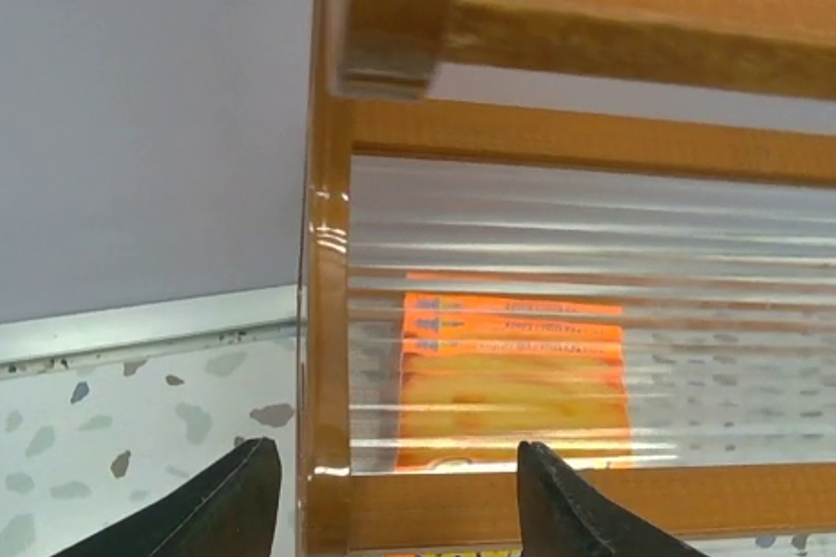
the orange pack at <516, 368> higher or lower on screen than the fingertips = Higher.
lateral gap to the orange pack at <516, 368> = 4.4cm right.
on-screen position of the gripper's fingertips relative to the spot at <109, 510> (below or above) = Above.
